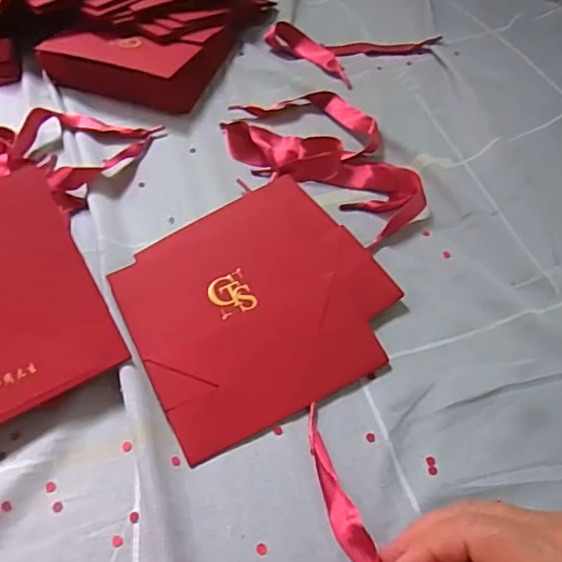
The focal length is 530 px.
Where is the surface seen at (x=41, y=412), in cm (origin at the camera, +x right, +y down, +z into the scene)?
(-14.3, 7.8, 31.6)

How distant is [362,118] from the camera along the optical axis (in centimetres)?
48.4

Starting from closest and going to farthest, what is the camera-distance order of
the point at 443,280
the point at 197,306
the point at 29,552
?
the point at 29,552
the point at 197,306
the point at 443,280

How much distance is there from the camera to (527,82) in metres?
0.553

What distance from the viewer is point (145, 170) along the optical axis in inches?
17.84

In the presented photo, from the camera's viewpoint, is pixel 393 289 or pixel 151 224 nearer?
pixel 393 289

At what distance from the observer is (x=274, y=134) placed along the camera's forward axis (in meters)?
0.481

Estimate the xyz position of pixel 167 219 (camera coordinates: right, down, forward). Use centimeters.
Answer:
(-9.0, -4.8, 41.8)

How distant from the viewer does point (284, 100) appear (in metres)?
0.506

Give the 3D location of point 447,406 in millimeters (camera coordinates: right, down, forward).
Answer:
(103, 78, 330)

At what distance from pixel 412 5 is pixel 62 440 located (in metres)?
0.610

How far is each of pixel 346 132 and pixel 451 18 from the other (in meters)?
0.258

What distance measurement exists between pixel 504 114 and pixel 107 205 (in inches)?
14.64

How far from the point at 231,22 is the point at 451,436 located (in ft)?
1.571

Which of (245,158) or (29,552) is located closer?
(29,552)

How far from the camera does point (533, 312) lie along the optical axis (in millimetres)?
378

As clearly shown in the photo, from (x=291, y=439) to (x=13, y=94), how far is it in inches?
17.22

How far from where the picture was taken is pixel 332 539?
0.921 ft

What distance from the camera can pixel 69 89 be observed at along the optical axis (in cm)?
52.1

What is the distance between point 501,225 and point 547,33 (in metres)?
0.332

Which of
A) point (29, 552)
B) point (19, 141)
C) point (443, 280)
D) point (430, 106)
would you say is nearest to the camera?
point (29, 552)

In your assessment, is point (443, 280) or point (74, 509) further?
point (443, 280)

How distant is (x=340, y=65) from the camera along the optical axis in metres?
0.556
